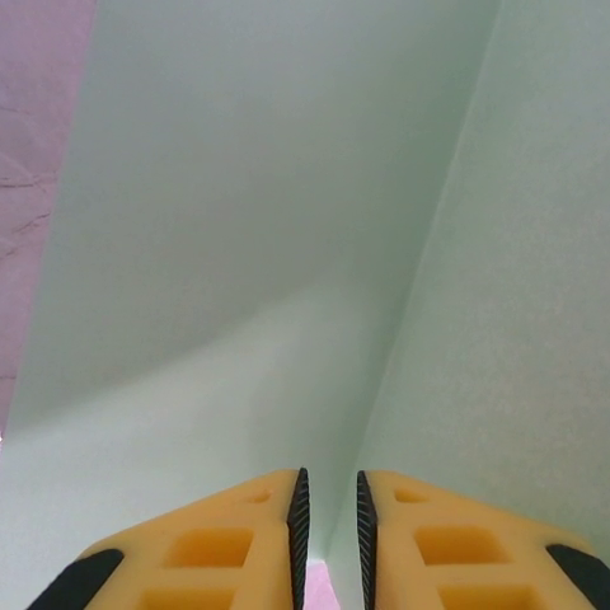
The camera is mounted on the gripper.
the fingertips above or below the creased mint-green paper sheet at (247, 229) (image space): below
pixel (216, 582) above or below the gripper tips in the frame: below
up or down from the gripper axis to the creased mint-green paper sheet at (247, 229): up
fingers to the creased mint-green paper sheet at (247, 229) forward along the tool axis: 47 millimetres
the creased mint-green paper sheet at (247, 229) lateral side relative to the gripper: left
